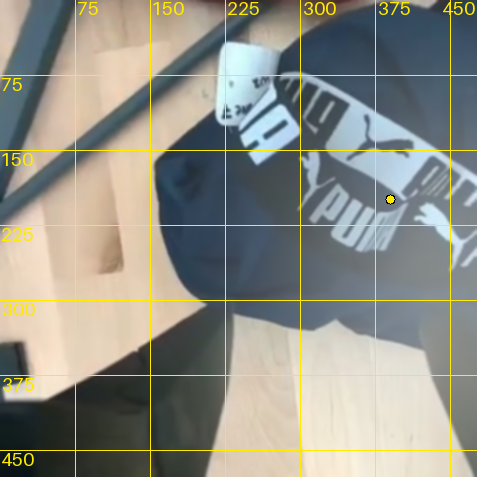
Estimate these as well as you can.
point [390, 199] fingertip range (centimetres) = 12.7
